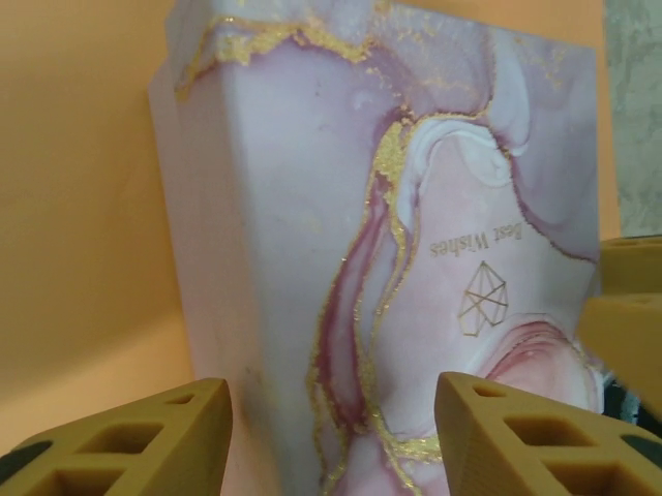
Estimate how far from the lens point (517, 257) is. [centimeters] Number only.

12.7

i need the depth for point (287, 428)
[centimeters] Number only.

8.2

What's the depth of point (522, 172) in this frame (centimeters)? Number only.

12.7

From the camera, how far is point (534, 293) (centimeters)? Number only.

13.3

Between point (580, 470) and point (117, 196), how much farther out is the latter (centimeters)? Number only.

6.6

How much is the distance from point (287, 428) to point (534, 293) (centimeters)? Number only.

9.5

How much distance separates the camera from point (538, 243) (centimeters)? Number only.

13.4

